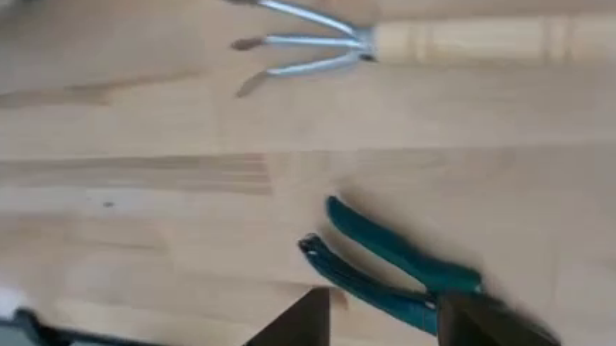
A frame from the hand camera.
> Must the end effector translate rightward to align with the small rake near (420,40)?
yes
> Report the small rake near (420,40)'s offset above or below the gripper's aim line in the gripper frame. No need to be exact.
up 62 mm
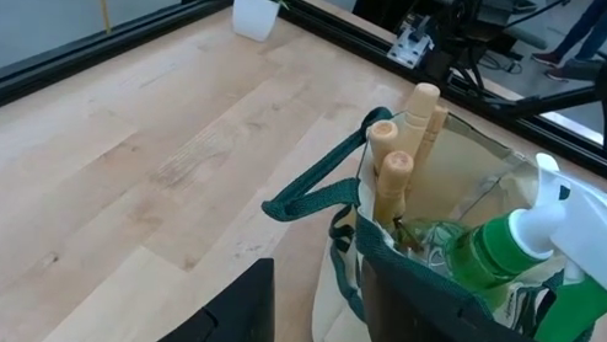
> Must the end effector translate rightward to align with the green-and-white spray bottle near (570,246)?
yes
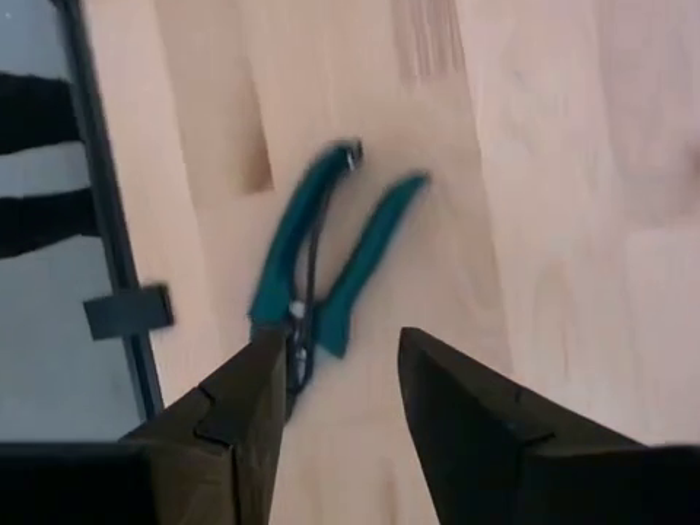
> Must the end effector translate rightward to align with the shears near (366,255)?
yes
